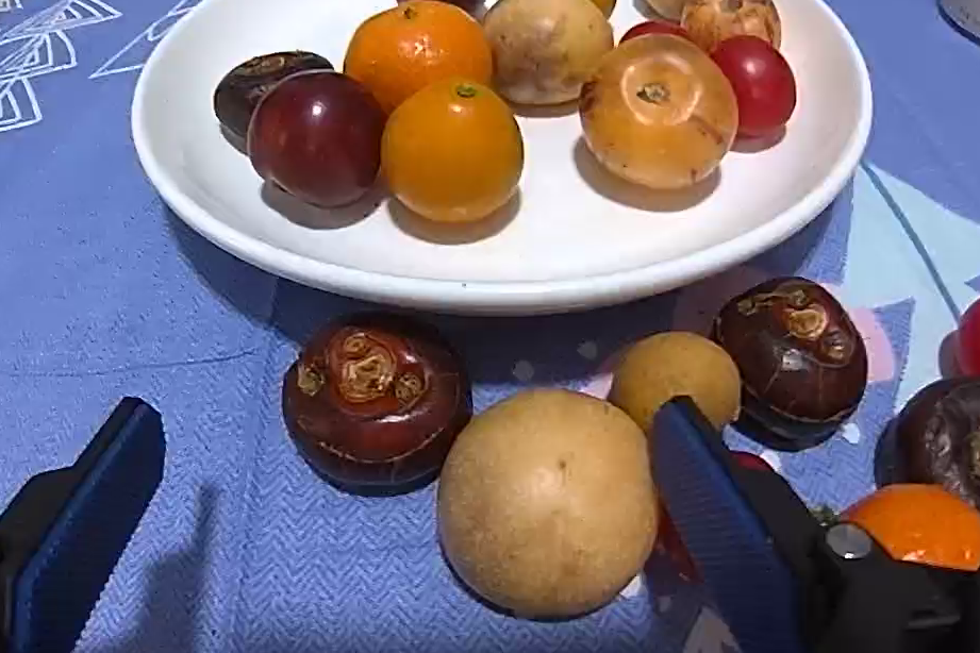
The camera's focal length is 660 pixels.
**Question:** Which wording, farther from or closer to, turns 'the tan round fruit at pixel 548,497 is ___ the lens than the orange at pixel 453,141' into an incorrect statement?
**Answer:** farther from

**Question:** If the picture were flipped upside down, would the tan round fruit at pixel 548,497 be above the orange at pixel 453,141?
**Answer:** yes

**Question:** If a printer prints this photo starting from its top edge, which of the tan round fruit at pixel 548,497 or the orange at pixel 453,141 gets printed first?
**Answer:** the orange

